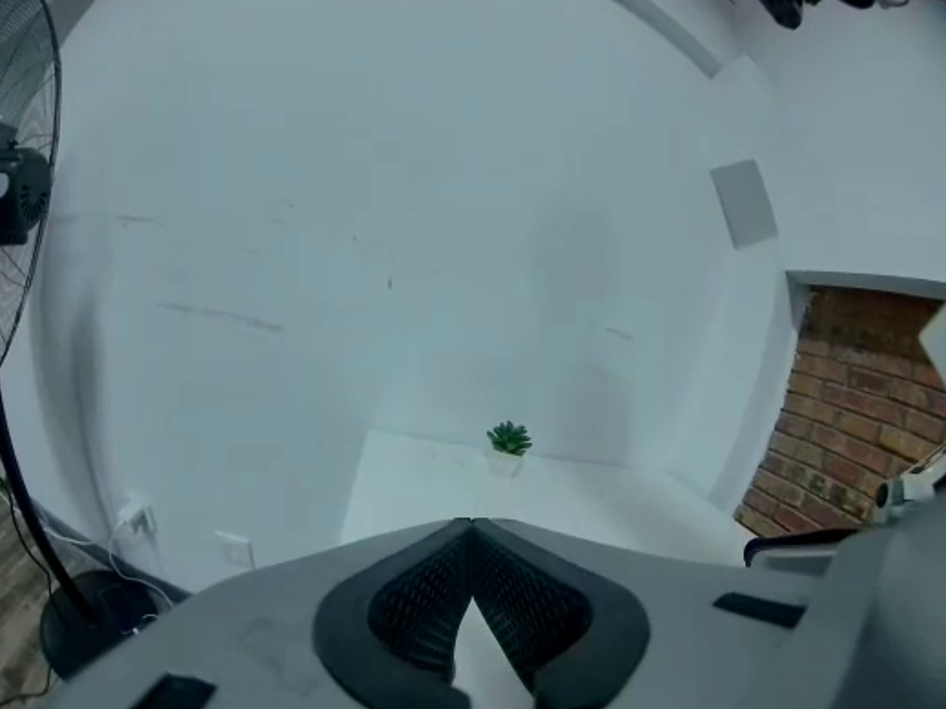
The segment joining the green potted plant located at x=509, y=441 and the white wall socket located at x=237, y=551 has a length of 0.64 m.
